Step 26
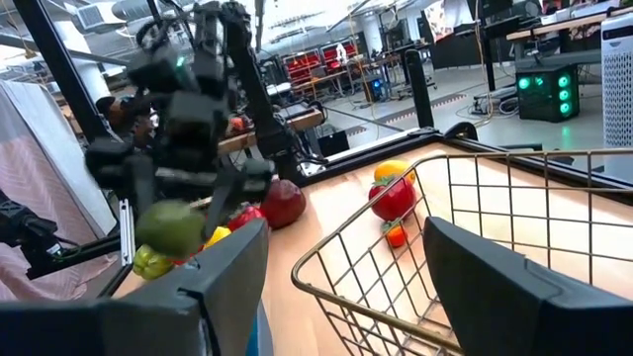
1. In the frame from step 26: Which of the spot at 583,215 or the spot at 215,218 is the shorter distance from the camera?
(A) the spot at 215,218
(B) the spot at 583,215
A
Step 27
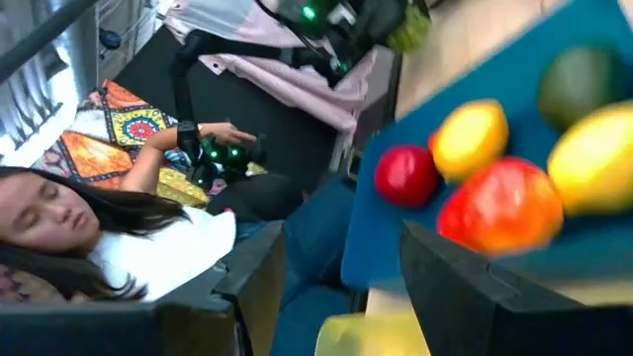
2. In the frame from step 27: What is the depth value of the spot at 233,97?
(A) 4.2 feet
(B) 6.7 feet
B
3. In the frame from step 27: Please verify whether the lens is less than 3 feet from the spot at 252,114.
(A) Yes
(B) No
B
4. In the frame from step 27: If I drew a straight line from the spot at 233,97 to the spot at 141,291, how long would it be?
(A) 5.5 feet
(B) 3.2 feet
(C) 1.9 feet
A
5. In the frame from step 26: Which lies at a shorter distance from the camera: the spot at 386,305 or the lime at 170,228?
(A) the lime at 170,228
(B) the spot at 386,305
A
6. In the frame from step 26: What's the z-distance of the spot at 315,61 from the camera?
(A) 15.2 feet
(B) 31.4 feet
A
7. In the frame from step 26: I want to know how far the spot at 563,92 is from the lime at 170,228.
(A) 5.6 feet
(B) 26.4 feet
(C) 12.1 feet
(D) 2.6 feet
C
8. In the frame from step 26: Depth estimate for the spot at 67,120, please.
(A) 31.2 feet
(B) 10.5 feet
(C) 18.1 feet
B
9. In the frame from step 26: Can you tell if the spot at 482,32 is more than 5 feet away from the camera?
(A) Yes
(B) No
A
